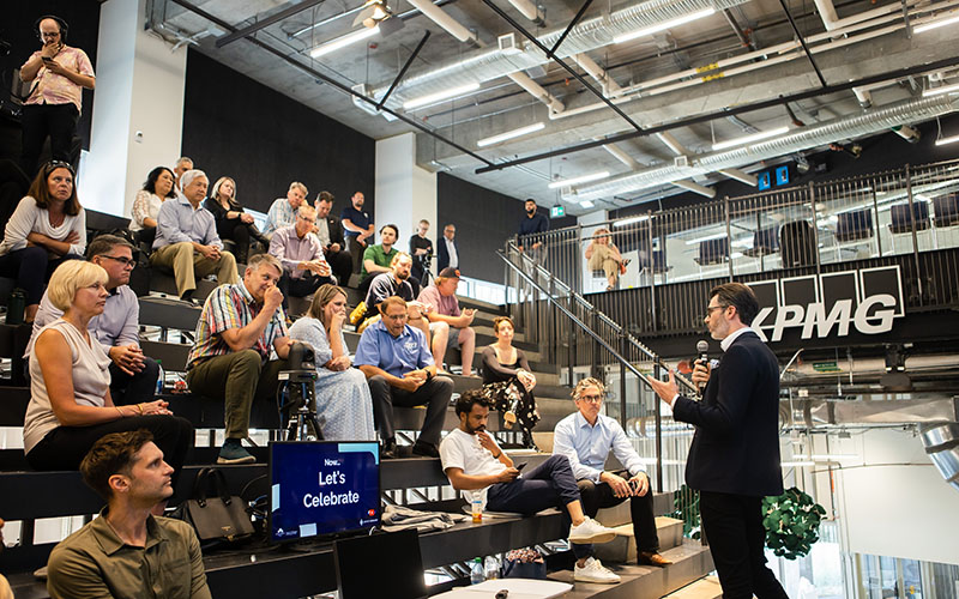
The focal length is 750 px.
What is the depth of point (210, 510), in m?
2.955
